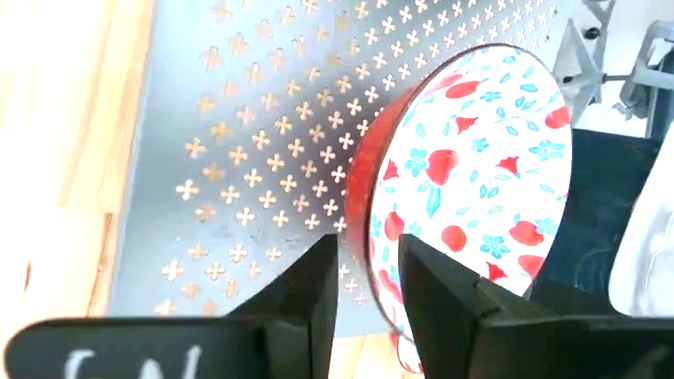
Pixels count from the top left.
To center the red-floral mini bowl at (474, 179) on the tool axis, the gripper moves 0.061 m right and 0.000 m up.
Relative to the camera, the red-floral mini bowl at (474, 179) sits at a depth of 0.181 m.
